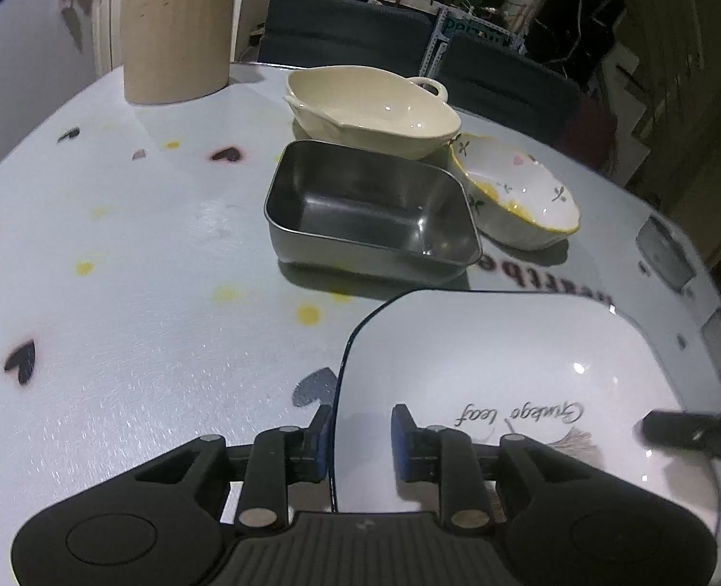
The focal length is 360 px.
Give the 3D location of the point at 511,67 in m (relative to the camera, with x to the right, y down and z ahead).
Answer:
(0.374, -0.583, 0.720)

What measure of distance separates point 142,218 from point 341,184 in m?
0.167

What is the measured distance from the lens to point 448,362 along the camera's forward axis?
0.186 meters

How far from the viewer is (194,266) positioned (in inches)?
9.03

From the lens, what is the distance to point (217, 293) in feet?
0.725

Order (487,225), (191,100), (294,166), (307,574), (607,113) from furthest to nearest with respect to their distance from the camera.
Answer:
(607,113) → (191,100) → (487,225) → (294,166) → (307,574)

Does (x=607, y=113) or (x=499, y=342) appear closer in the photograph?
(x=499, y=342)

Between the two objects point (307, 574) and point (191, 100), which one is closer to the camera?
point (307, 574)

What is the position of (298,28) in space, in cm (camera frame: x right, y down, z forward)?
(-15.3, -66.2, 70.0)

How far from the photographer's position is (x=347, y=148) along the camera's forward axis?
27.1cm

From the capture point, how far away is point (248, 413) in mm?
181

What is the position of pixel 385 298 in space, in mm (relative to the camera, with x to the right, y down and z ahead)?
(17, 4, 251)

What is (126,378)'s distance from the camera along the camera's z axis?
17.2 cm

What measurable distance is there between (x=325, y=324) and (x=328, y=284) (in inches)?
1.30

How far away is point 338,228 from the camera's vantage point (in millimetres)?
280

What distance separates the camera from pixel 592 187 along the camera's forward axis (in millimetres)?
513

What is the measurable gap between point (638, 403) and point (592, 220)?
357mm

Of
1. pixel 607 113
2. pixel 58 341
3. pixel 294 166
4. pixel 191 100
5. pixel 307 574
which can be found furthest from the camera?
pixel 607 113

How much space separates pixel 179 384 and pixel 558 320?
8.84 inches

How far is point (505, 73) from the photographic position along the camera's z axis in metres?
0.734

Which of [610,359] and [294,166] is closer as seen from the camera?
[610,359]

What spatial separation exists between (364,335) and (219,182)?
0.205m

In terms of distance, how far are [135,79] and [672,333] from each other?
0.758 meters
